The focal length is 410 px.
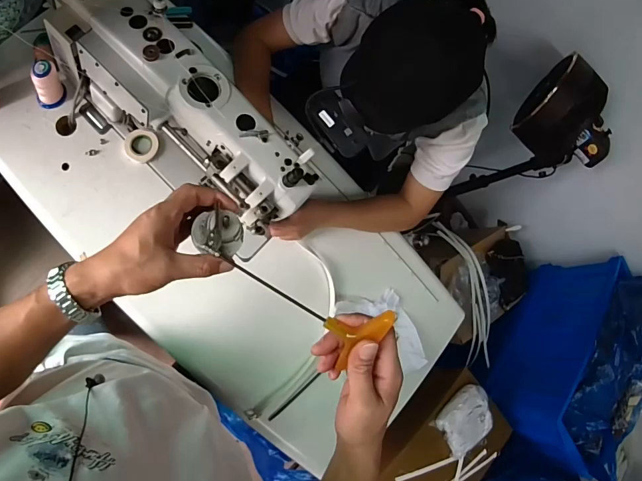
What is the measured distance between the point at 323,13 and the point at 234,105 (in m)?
0.28

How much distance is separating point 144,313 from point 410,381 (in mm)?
590

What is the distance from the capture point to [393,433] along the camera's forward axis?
1258mm

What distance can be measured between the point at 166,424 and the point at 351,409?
0.640 feet

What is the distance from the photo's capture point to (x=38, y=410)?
27.0cm

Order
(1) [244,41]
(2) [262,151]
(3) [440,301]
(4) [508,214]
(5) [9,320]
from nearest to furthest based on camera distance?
(5) [9,320] → (2) [262,151] → (1) [244,41] → (3) [440,301] → (4) [508,214]

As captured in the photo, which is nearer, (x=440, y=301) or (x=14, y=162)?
(x=14, y=162)

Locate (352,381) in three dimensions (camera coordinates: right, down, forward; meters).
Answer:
(0.031, 0.125, 0.352)

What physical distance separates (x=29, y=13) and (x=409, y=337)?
44.21 inches

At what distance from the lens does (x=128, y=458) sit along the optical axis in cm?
27.1

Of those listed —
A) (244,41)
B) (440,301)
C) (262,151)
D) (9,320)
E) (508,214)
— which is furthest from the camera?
(508,214)

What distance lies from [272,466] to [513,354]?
973mm

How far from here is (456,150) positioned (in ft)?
2.48

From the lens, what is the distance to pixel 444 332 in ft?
3.07

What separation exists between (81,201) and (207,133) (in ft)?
0.95

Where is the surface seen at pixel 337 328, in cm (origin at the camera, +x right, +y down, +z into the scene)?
(1.7, 8.0, 37.1)

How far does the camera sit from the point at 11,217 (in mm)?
1184

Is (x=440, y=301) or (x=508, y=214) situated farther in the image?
(x=508, y=214)

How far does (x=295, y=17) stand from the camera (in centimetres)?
71.1

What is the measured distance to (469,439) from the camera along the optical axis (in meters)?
1.06

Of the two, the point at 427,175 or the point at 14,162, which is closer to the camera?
the point at 14,162

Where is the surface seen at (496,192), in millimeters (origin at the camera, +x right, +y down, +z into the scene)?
(700, -183, 1505)

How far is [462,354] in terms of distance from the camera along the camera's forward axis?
1.41 m
